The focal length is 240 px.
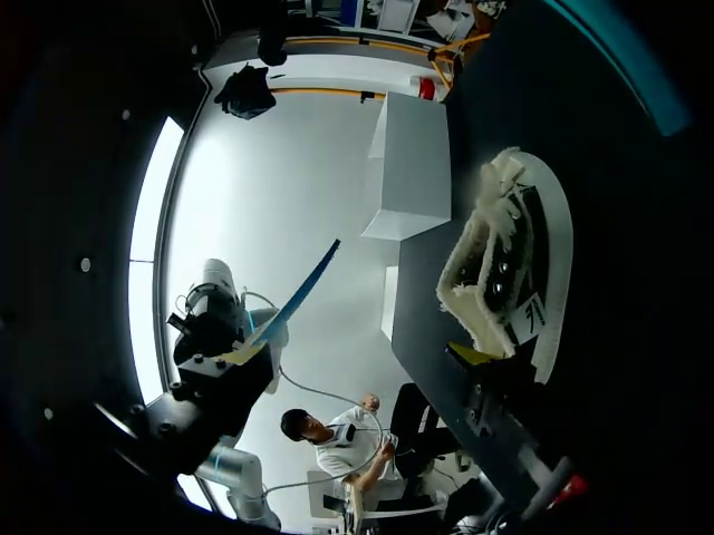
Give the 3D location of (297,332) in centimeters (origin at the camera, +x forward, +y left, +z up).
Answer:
(155.5, 42.9, -46.7)

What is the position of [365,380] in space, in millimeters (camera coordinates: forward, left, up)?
(1584, -48, -846)

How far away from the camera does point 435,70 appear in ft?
4.947

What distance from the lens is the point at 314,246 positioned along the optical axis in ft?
5.244

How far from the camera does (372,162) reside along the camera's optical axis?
771 millimetres

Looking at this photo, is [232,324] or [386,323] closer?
[232,324]

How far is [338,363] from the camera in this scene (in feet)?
5.157

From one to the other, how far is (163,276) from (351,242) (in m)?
1.623

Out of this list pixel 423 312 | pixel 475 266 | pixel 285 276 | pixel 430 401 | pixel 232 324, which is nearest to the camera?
pixel 475 266

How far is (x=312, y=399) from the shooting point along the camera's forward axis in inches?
60.53

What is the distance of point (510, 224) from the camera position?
16.5cm

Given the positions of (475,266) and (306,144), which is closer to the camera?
(475,266)

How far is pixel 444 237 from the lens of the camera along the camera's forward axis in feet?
1.480

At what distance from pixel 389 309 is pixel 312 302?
523mm

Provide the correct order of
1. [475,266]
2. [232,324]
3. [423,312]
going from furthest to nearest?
[423,312], [232,324], [475,266]

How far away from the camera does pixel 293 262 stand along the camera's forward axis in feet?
5.183

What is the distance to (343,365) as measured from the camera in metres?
1.575

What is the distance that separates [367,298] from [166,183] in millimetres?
1875

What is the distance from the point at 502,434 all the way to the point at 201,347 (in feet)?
1.046

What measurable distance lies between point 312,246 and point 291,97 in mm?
1389

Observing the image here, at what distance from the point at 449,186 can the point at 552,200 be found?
295 millimetres

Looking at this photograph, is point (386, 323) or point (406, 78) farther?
point (406, 78)

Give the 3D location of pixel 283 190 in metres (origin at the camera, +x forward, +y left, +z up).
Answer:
(1.590, 0.545, 0.552)
